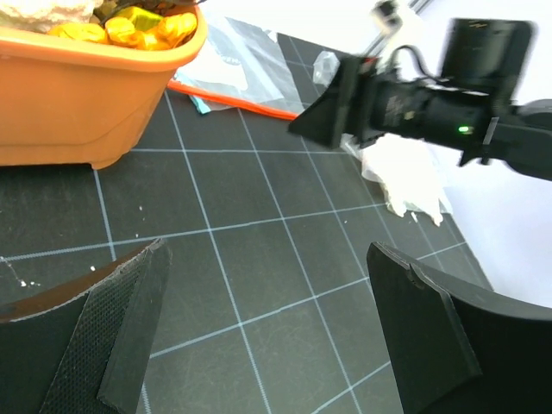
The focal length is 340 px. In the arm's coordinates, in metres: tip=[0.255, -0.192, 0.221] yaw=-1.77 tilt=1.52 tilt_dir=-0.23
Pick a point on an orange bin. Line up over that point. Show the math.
Orange bin: pixel (79, 101)
Spot straight below the gripper: (147, 351)
Gap right in the picture ≈ -0.106 m
Gap up in the picture ≈ 0.126 m
Picture right, in the arm's axes = (cos(yaw), sin(yaw)) = (cos(-1.77), sin(-1.77)) = (-0.198, -0.980)
Picture up, in the arm's axes = (-sin(yaw), cos(yaw)) = (0.980, -0.198)
Move = gap right * picture right + gap up * picture up = -0.106 * (-0.198, -0.980) + 0.126 * (0.980, -0.198) = (0.144, 0.079) m
Target = tip + move = (0.255, -0.192) + (0.144, 0.079) = (0.399, -0.113) m
Length of the move = sqrt(0.144^2 + 0.079^2) = 0.164 m
Already lined up (within 0.02 m)? 0.164 >= 0.02, so no
